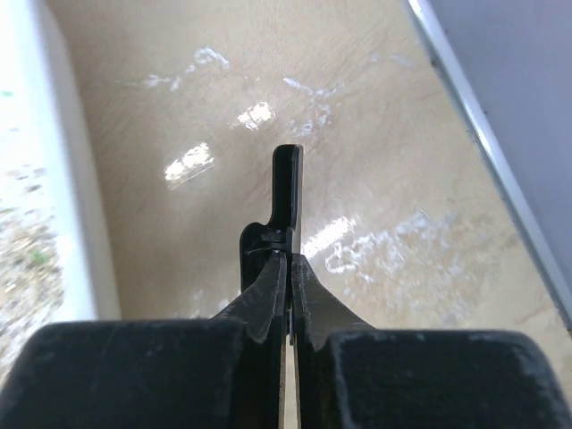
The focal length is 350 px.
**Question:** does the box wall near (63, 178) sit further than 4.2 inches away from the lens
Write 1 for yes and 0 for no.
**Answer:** 1

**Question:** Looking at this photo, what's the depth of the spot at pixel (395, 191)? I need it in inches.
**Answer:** 8.8 inches.

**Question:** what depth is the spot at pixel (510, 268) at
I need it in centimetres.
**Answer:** 24.9 centimetres.

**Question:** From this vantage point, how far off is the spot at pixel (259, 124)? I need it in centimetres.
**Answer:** 20.3 centimetres.

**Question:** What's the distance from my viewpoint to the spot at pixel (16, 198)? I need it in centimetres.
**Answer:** 18.6 centimetres.

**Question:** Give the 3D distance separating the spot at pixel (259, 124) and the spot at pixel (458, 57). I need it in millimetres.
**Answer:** 146 millimetres.

